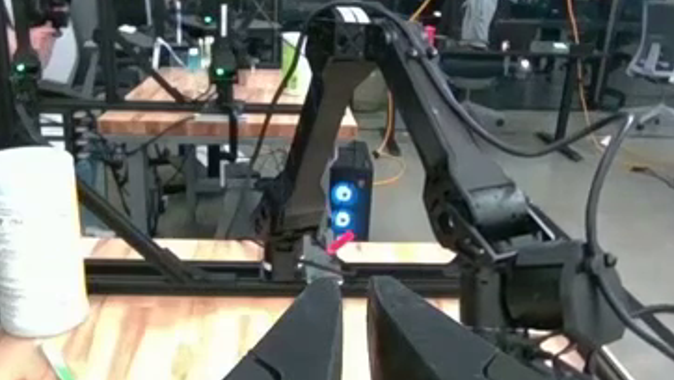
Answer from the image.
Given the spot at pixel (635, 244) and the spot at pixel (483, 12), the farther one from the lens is the spot at pixel (483, 12).
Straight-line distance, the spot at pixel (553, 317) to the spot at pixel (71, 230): 54.3 cm.
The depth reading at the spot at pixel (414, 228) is 297.7 cm.
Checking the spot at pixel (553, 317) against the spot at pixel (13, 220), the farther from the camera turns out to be the spot at pixel (13, 220).
